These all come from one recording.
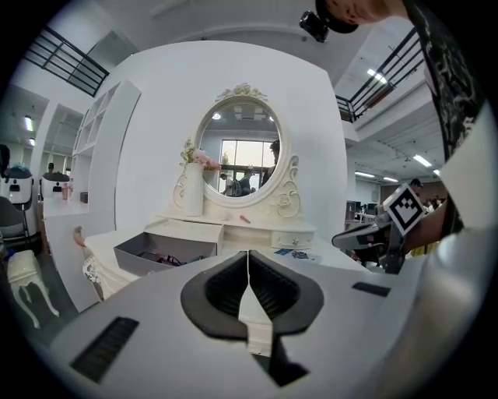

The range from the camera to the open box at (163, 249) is 0.302 meters.
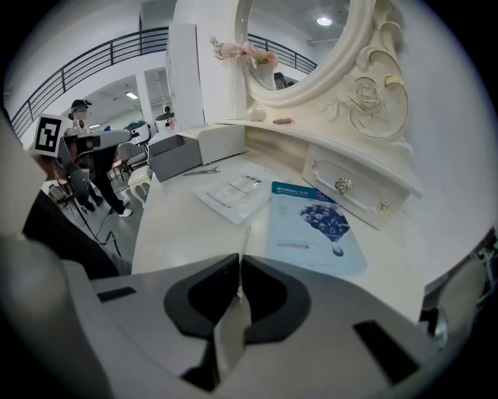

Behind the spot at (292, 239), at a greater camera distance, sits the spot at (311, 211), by 0.029 meters.
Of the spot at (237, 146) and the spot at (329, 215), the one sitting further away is the spot at (237, 146).
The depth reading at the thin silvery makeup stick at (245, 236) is 0.131 meters.
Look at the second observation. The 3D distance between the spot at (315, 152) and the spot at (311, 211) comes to 0.101 meters.
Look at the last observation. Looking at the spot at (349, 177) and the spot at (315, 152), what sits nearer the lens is the spot at (349, 177).
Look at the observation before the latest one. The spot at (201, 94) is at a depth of 0.571 meters.
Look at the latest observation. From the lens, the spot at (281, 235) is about 0.126 meters away.
